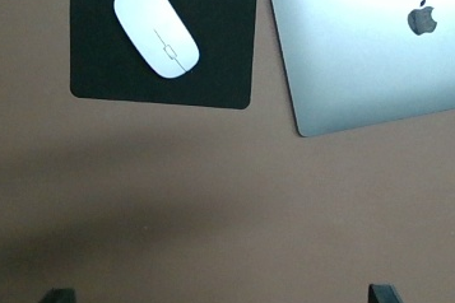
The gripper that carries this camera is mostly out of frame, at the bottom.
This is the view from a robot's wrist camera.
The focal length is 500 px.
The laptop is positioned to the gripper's right.
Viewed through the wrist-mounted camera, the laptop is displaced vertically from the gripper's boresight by 13.4 cm up.
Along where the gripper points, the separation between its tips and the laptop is 37.5 cm.
